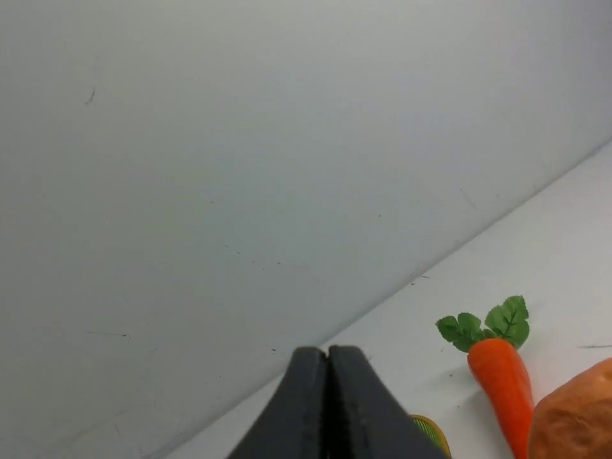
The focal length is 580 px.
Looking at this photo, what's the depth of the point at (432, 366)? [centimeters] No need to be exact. 57 cm
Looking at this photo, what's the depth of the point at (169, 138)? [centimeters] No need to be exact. 73 cm
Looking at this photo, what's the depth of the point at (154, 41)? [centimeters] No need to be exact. 70 cm
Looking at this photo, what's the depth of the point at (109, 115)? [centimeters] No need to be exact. 72 cm
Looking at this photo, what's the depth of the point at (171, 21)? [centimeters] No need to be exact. 70 cm
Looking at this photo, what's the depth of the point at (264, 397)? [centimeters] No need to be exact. 79 cm
